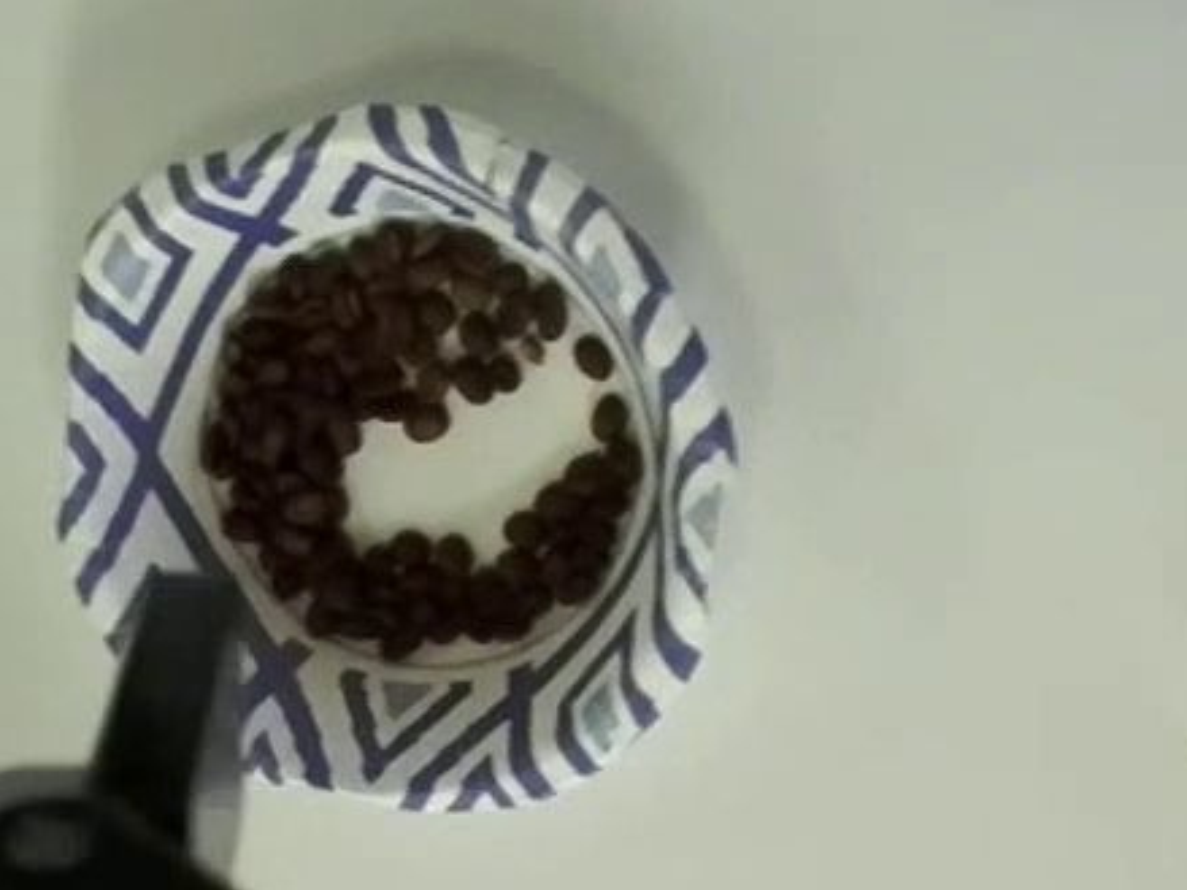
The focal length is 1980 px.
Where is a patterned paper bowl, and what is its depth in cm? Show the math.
Pixel: (461, 726)
Edges: (375, 799), (422, 105)
Apparent span = √((422 − 375)² + (799 − 105)²) = 696 px
Real span ≈ 14.4 cm
Depth = focal length × real span ÷ apparent span = 1980 × 14.4 ÷ 696 = 41.0 cm
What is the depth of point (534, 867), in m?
0.45
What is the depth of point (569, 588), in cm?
41.9
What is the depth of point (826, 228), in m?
0.39
